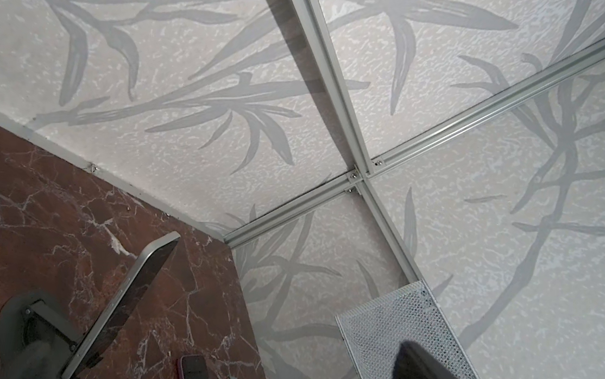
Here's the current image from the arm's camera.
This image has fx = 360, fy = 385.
Depth reading at the spot at (246,79) in meters? Answer in a sentence. From where the picture was taken, the spot at (246,79) is about 0.555 meters away.
distance the spot at (117,157) and the spot at (521,307)
(in meters) Answer in a sentence. Between the spot at (117,157) and the spot at (521,307), the distance is 0.781 meters.
How far off is the spot at (170,360) from whoever took this picture in meters? Answer in a sentence. From the viewpoint of this photo, the spot at (170,360) is 0.524 meters away.
